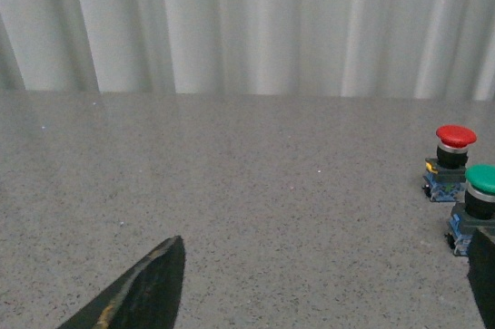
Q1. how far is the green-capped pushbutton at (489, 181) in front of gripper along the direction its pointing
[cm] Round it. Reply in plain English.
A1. Along the gripper's pointing direction, the green-capped pushbutton at (489, 181) lies ahead of the fingertips by 16 cm.

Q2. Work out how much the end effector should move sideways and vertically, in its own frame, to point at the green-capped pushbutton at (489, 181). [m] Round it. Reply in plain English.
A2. To line the gripper up with the green-capped pushbutton at (489, 181) in its own frame, it should move 0.15 m right and 0.08 m down.

